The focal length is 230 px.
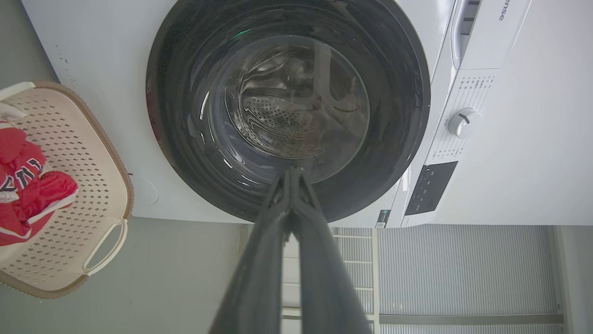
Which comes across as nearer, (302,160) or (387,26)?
(387,26)

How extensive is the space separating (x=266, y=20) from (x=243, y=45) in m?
0.063

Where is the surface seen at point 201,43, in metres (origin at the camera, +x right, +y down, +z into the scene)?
(-0.146, -0.185, 0.353)

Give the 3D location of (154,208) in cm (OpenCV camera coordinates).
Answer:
(-38.3, 13.1, 61.8)

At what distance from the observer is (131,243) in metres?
0.680

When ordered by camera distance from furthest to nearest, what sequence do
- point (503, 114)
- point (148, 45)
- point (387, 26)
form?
point (503, 114) → point (148, 45) → point (387, 26)

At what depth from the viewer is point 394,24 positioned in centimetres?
32.1

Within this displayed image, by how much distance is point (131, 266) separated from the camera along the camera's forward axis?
2.246 ft

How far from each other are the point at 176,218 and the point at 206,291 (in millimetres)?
776

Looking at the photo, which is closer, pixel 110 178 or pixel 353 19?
pixel 353 19

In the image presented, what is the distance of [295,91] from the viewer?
1.522 ft

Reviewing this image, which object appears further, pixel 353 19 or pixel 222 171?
pixel 222 171

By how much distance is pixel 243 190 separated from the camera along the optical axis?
1.683 ft

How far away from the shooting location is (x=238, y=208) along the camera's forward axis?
0.523 metres

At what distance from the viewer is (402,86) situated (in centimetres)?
36.7

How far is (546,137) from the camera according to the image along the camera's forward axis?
489 mm

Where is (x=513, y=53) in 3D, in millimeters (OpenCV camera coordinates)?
(387, -192, 381)

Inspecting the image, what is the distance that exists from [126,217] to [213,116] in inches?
10.95

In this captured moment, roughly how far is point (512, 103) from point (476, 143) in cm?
10.4

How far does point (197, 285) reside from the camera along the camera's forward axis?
1.094m

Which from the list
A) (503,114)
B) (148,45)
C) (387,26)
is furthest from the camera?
(503,114)

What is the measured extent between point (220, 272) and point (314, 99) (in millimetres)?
1319

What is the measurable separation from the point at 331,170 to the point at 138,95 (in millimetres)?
416
